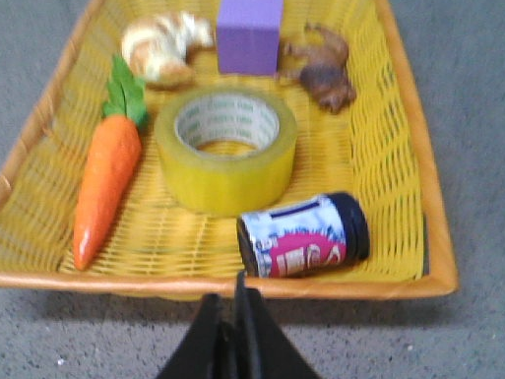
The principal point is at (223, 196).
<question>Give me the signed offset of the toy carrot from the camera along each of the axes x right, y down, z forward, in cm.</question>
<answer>(-8.6, -3.2, 38.1)</answer>
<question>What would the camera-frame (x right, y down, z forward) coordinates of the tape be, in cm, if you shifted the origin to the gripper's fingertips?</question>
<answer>(-1.0, -4.1, 22.9)</answer>
